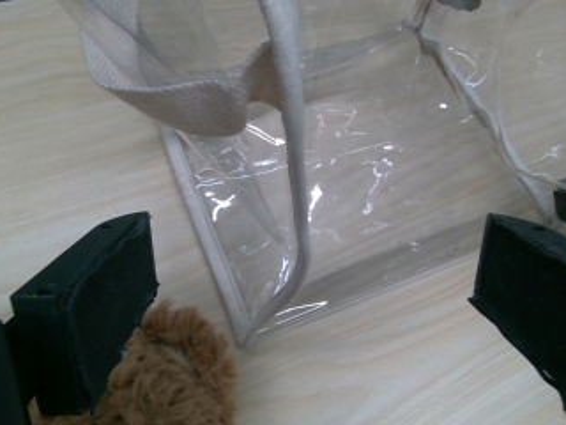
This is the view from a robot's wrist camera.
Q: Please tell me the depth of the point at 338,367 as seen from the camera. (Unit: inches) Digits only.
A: 9
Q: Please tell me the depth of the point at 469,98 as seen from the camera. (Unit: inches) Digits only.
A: 13
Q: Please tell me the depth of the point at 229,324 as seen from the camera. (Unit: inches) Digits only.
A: 9
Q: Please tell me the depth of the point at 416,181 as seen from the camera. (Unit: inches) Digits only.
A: 11
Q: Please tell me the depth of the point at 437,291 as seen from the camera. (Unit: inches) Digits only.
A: 10
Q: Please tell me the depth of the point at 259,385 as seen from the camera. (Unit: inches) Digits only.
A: 9
